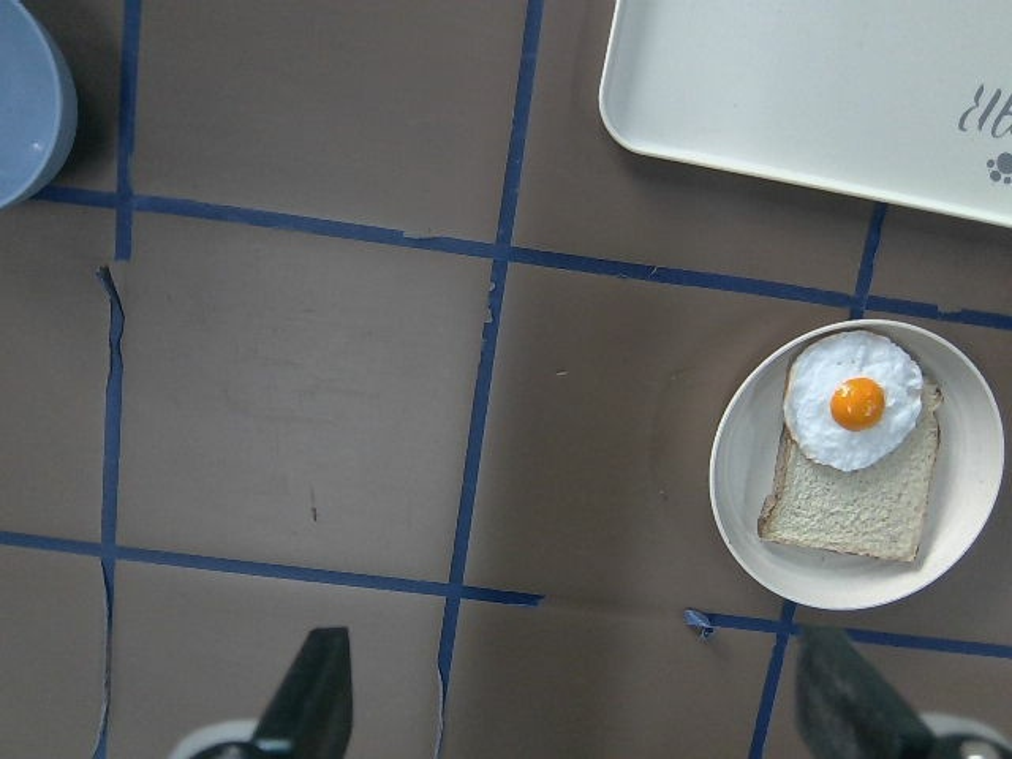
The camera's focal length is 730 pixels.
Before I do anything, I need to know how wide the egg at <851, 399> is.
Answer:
3.6 inches.
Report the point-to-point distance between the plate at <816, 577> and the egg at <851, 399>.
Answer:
5.3 inches.
